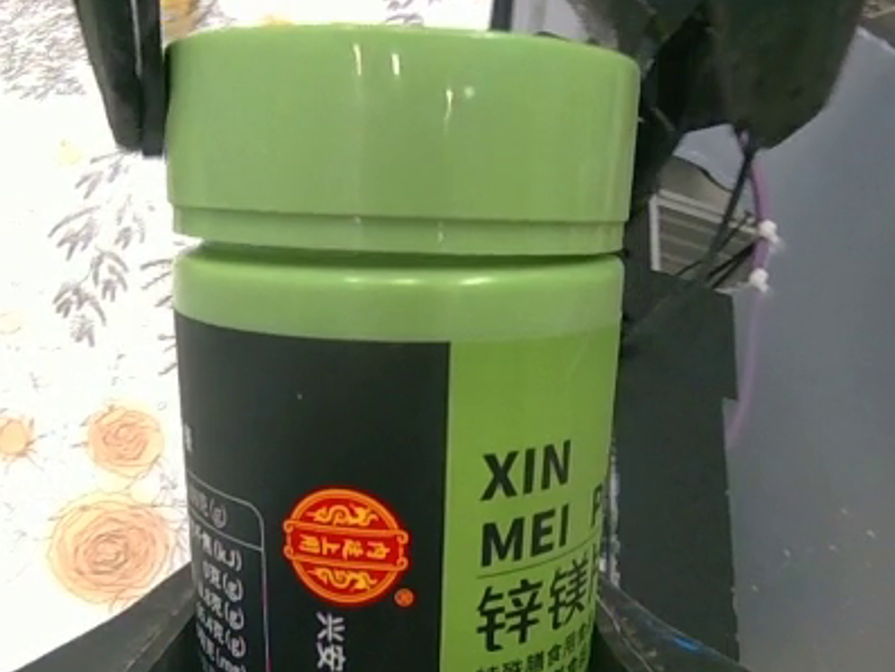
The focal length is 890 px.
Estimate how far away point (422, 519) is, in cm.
8.3
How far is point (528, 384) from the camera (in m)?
0.082
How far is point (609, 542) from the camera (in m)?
0.352
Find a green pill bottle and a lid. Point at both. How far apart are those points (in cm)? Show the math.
Green pill bottle: at (400, 195), depth ≈ 7.4 cm
Lid: at (393, 138), depth ≈ 7.3 cm
Offset across the image ≈ 0.4 cm
Depth offset = 7.4 - 7.3 = 0.1 cm
Total distance = √(offset across the image² + depth offset²) = √(0.4² + 0.1²) = 0.4 cm
